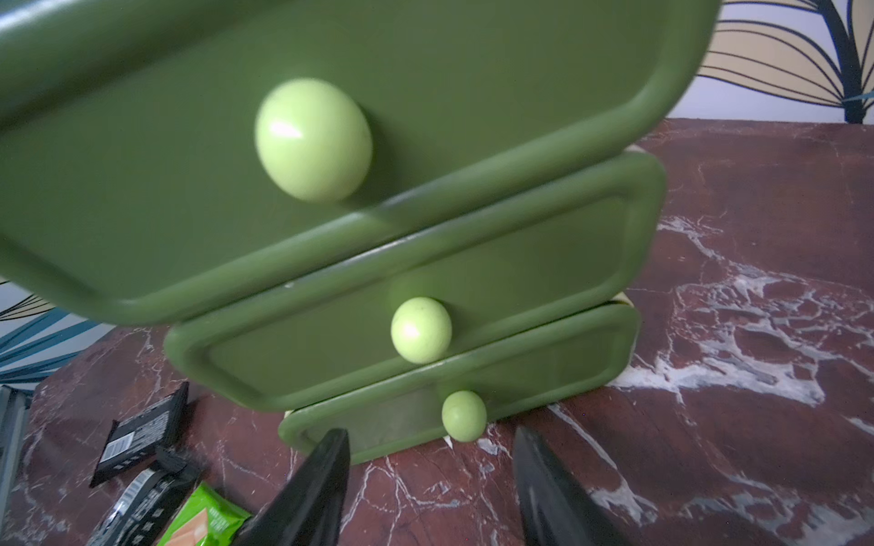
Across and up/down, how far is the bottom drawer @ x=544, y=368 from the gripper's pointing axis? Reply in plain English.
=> Move 5.9 centimeters right and 2.7 centimeters down.
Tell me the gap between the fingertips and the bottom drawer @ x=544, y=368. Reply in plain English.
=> About 8.8 centimeters straight-line.
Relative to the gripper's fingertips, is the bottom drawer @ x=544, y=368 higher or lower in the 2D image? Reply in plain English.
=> The bottom drawer @ x=544, y=368 is higher in the 2D image.
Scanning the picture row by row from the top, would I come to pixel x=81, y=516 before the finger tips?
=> No.
